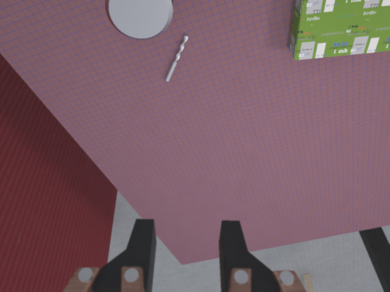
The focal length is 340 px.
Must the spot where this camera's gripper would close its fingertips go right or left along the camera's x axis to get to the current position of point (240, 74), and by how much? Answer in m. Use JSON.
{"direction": "right", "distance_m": 0.075}

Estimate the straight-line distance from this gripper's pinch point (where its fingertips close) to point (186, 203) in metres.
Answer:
0.660

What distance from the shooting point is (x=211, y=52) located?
0.507 meters

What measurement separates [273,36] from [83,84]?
300 mm

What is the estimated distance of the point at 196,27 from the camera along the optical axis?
0.477m

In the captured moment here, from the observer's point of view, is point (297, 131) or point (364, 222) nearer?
point (297, 131)

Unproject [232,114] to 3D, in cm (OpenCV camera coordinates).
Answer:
(6.5, -5.6, 59.6)

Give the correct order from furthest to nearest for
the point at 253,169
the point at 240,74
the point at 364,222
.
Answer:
1. the point at 364,222
2. the point at 253,169
3. the point at 240,74

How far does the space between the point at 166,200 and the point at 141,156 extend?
0.158 meters

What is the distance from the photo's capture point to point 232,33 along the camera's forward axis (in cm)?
48.6

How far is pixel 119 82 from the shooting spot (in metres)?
0.539

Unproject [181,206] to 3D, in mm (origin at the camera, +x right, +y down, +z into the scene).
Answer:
(-30, 141, 796)

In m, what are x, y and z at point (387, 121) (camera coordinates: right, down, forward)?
(0.353, -0.045, 0.626)

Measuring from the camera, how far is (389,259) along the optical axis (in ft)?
5.829

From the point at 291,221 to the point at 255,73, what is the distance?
0.473 meters

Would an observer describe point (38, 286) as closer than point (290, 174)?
No

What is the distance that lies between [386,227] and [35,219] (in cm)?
248.3

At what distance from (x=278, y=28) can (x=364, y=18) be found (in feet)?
0.357

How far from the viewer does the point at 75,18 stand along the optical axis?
0.461m

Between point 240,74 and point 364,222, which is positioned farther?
point 364,222

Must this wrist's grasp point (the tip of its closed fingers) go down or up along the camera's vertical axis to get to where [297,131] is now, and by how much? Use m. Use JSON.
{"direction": "up", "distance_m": 0.061}

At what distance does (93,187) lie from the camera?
1156mm

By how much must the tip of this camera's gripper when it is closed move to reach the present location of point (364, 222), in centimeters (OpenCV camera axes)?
(44.2, 16.3, 74.7)

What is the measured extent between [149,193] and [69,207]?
373mm

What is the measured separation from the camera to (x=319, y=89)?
1.854 feet

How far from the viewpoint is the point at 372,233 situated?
1891 millimetres

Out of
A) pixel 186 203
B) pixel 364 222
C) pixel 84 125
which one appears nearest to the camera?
pixel 84 125
